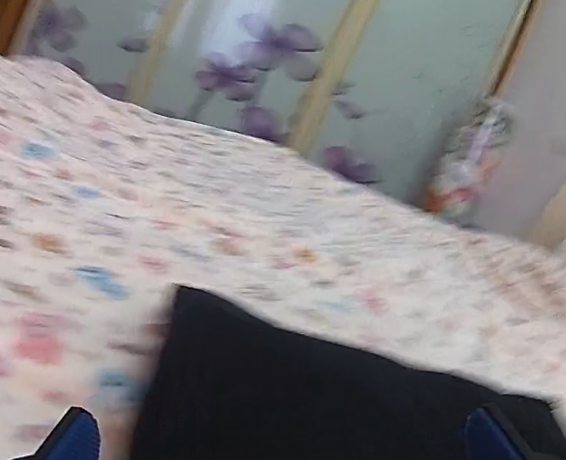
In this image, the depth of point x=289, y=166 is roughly 1.23 m.
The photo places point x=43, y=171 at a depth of 0.49 m.
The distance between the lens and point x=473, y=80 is 2.27 m.
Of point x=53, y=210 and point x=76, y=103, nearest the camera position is point x=53, y=210.
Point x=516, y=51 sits 2.21 m from the camera.
